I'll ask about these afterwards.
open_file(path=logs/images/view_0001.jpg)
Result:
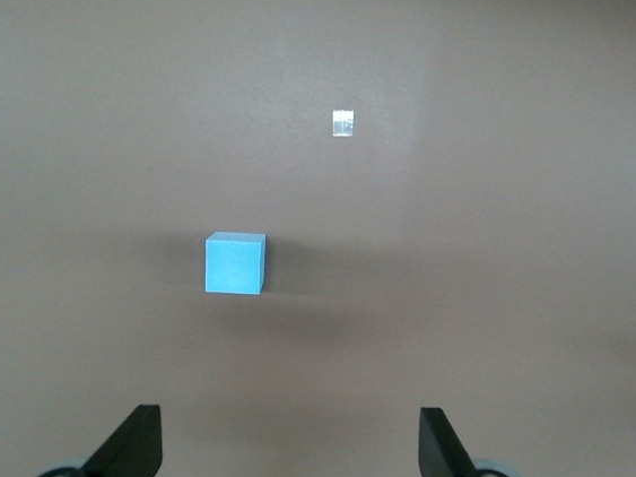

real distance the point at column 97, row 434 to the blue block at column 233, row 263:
329 mm.
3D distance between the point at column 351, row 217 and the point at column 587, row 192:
299 mm.
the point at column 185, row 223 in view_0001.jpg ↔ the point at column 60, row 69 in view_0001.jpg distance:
222 mm.
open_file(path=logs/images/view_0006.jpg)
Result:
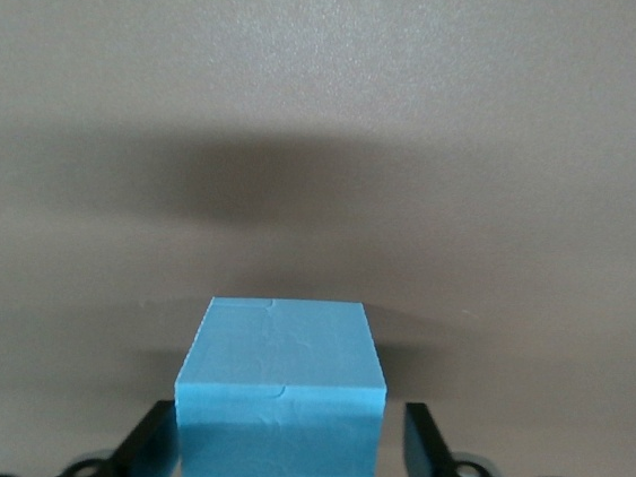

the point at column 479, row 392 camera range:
196 mm.
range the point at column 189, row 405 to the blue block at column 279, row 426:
26 mm.
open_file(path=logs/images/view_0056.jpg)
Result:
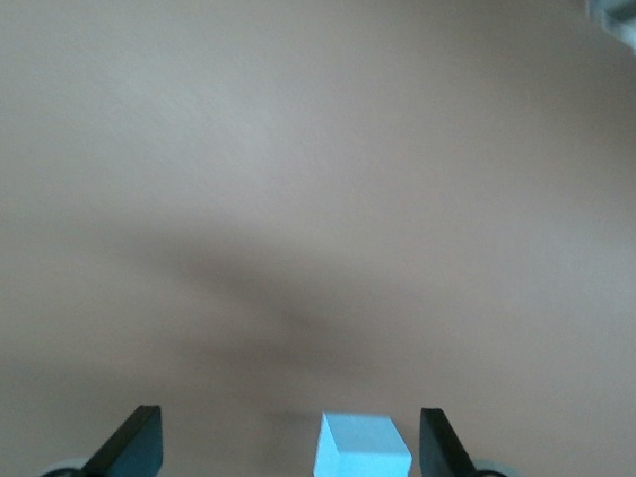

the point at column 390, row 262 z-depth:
369 mm.
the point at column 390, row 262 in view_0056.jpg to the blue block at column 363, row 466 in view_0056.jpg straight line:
168 mm.
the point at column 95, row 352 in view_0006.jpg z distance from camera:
182 mm.
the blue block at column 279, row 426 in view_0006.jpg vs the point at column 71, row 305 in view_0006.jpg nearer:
The blue block at column 279, row 426 in view_0006.jpg.
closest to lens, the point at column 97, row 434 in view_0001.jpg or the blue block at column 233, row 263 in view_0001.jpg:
The blue block at column 233, row 263 in view_0001.jpg.
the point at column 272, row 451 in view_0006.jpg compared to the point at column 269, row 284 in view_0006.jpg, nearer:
The point at column 272, row 451 in view_0006.jpg.
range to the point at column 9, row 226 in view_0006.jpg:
164 mm.
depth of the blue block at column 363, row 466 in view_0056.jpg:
247 mm.
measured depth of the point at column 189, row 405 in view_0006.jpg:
121 mm.
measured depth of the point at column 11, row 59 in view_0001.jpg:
499 mm.
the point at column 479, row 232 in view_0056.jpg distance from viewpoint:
376 mm.
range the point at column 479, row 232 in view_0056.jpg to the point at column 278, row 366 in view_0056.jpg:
207 mm.
